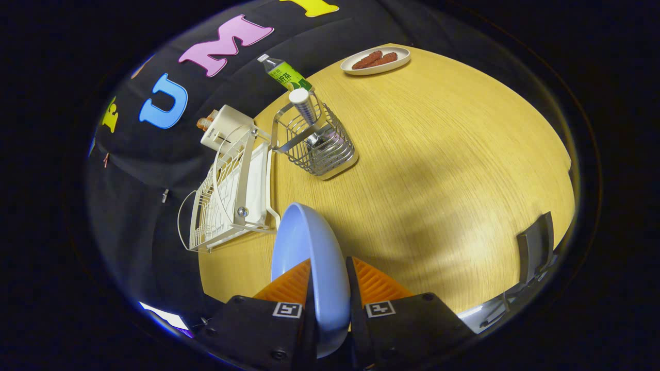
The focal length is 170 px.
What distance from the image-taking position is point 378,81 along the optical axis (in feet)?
0.889

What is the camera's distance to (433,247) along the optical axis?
5.40 inches

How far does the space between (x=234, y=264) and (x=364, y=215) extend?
1.114ft

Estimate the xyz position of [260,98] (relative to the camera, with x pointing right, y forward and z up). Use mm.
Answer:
(-317, 563, 461)

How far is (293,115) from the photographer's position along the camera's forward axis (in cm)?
39.1

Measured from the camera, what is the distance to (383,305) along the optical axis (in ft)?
0.204

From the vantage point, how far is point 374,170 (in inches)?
8.19

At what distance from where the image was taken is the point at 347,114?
278mm

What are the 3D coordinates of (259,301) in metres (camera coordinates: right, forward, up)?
(-0.039, 0.063, -0.065)

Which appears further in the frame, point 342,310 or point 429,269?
point 429,269

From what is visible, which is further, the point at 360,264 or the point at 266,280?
the point at 266,280

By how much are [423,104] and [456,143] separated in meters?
0.098

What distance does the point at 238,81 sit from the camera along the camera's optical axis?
0.450 m

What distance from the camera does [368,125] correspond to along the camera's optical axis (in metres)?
0.241

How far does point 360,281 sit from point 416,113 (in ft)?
0.815

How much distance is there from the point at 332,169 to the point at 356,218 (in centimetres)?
7.9

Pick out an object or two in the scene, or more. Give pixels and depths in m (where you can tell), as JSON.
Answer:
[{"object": "metal wire basket", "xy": [317, 145]}, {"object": "wooden counter", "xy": [438, 170], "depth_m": 0.161}, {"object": "small box", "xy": [225, 129], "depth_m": 0.376}, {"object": "white wire dish rack", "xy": [227, 201]}, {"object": "spoon", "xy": [305, 105]}, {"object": "bottle", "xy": [283, 72], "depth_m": 0.301}]

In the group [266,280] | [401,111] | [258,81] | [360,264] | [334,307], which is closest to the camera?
[334,307]
